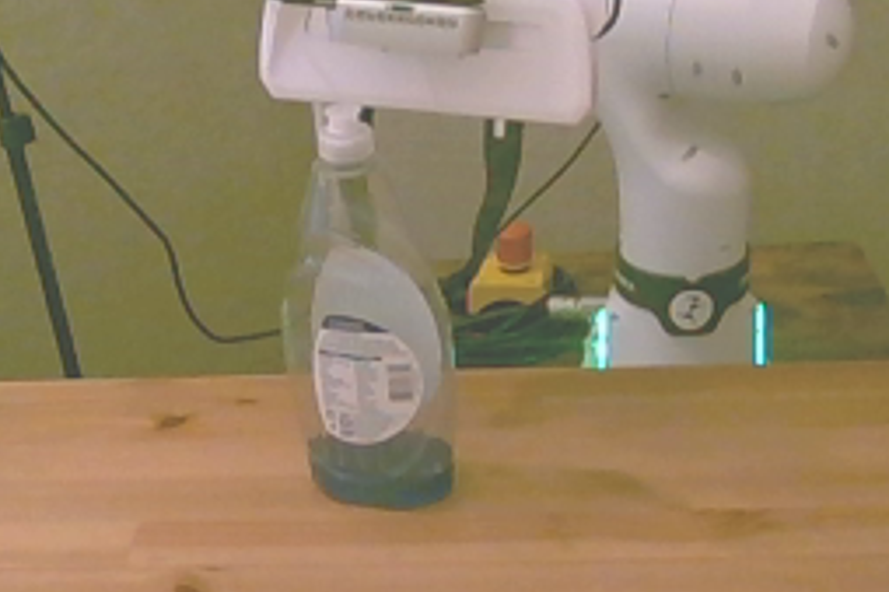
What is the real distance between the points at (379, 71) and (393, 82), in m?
0.01
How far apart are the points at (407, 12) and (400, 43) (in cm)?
1.8
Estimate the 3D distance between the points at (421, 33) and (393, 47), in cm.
1.8
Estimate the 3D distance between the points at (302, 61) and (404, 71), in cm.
6.2
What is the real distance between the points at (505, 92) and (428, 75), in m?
0.05
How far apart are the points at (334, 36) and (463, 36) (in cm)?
7.7
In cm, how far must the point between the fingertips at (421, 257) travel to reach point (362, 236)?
4.0
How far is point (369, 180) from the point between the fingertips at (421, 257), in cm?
5.7
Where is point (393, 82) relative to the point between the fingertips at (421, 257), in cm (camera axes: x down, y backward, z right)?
-9.3, 6.2, -1.4
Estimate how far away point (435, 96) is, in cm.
79.6
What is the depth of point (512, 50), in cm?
77.6
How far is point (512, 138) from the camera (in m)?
0.80
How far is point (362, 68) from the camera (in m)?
0.80
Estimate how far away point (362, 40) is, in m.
0.79
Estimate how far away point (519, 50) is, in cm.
77.5
